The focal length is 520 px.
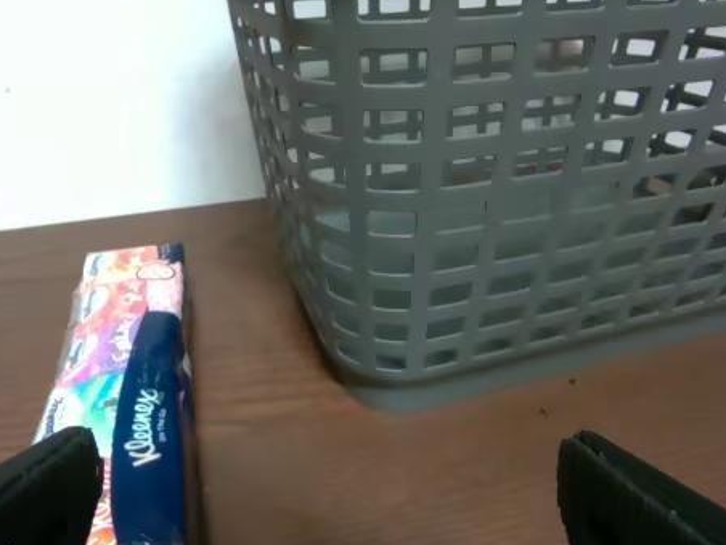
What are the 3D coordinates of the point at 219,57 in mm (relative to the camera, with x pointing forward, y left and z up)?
(534, 151, 225)

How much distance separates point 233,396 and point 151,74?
1.197ft

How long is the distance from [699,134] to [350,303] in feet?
0.625

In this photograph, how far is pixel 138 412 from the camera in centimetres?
24.8

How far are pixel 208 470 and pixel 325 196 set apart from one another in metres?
0.172

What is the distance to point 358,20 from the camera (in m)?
0.183

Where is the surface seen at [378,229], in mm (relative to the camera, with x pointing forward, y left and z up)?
(248, -7, 20)

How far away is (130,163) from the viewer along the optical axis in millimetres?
564

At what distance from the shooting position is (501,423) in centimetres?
32.6

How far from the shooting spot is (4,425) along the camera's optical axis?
31.7cm

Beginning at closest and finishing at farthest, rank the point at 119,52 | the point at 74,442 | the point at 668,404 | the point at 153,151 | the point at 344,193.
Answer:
the point at 74,442 → the point at 344,193 → the point at 668,404 → the point at 119,52 → the point at 153,151

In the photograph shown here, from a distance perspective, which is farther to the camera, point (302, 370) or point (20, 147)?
point (20, 147)

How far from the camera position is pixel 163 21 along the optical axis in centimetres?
50.2

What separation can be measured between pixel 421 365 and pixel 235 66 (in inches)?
15.88

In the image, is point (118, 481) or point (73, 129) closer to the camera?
point (118, 481)

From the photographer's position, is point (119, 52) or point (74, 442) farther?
point (119, 52)

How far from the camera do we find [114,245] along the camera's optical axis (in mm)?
523

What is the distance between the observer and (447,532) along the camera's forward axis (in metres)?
0.264

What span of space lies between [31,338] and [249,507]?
0.245 m

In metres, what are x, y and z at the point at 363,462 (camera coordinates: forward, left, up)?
(0.299, 0.000, -0.109)

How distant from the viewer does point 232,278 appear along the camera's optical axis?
469mm

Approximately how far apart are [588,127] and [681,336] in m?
0.230

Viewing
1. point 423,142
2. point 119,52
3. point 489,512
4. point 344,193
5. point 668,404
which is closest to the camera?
point 423,142
